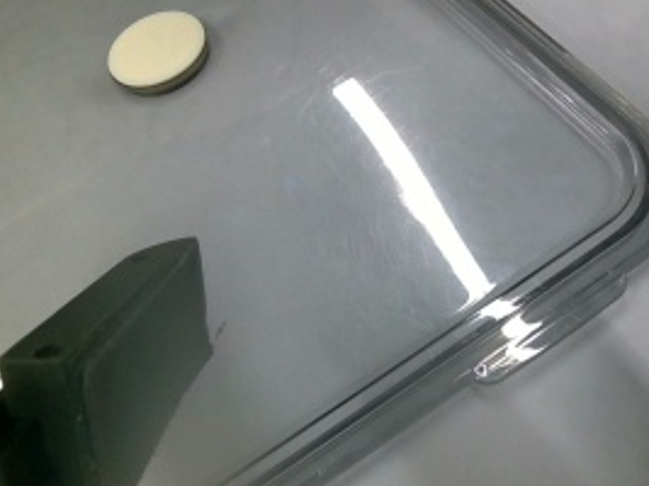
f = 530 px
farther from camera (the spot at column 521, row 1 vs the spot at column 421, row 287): The spot at column 521, row 1
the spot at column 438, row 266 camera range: 130 mm
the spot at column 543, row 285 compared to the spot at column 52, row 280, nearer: The spot at column 543, row 285
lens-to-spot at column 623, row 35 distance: 148 mm
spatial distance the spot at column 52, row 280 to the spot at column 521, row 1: 167 mm
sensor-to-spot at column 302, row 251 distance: 143 mm
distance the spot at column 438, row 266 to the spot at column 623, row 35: 95 mm
